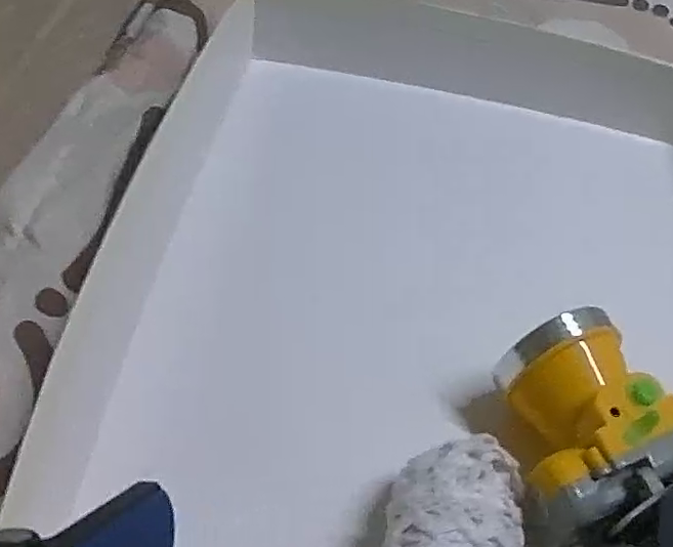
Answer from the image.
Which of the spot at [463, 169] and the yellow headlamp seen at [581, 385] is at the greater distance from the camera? The spot at [463, 169]
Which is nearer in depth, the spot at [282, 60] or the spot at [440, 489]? The spot at [440, 489]
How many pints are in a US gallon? Eight pints
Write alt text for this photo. A yellow lamp-like object with a silver rim and a textured whitish item sit in a shallow white box on a patterned surface.
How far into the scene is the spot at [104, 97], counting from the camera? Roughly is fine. 37 cm
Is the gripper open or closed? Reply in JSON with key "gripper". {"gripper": "unclear"}
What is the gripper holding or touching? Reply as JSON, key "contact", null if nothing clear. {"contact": null}
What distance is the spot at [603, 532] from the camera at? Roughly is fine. 23 cm
